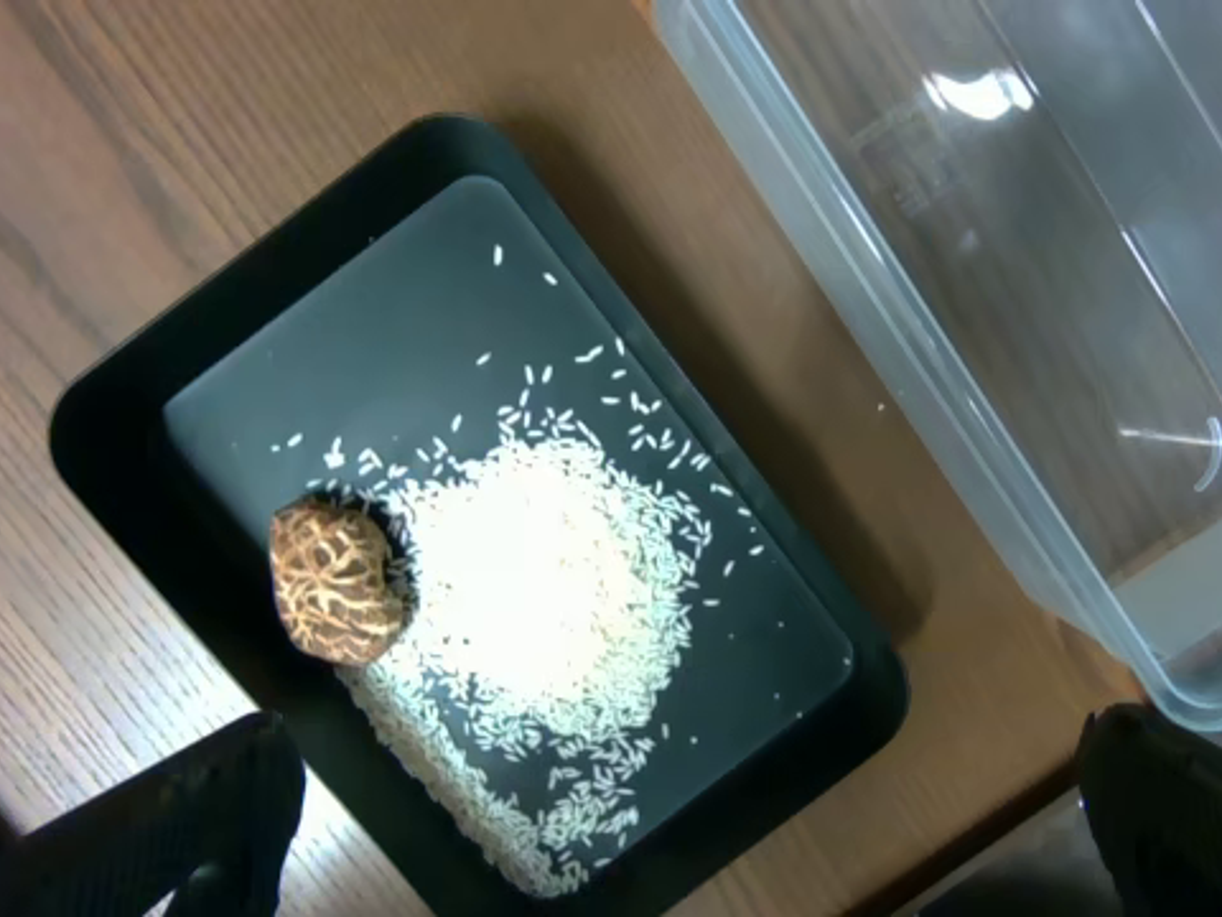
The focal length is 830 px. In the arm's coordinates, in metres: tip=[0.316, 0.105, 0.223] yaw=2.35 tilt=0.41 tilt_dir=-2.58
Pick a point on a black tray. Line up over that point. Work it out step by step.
Black tray: pixel (182, 416)
Going straight down, the gripper lands at: (635, 514)
Error right in the picture ≈ -0.173 m
Error up in the picture ≈ 0.036 m
Picture right, in the arm's axes = (cos(yaw), sin(yaw)) = (cos(2.35), sin(2.35)) = (-0.703, 0.711)
Picture up, in the arm's axes = (-sin(yaw), cos(yaw)) = (-0.711, -0.703)
Move = error right * picture right + error up * picture up = -0.173 * (-0.703, 0.711) + 0.036 * (-0.711, -0.703) = (0.096, -0.148) m
Goal = tip + move = (0.316, 0.105) + (0.096, -0.148) = (0.412, -0.043) m
Length of the move = sqrt(0.096^2 + (-0.148)^2) = 0.176 m
Lined up before moving (within 0.02 m)? 0.176 >= 0.02, so no
